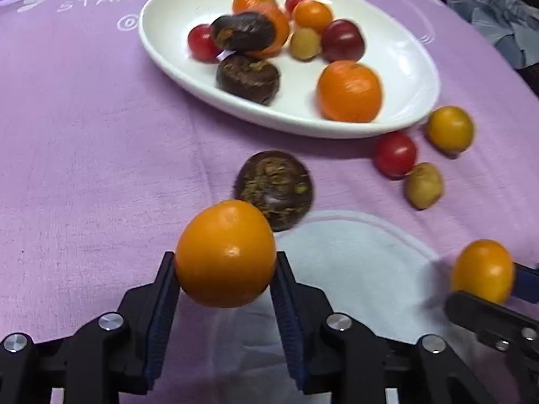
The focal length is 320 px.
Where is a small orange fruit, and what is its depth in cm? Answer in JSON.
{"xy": [226, 248], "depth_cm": 10.0}
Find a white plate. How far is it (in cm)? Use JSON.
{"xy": [195, 0], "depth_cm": 27.8}
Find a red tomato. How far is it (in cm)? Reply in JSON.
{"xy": [395, 158], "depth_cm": 18.2}
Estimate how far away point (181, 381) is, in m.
0.122
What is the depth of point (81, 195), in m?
0.170
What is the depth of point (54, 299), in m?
0.136
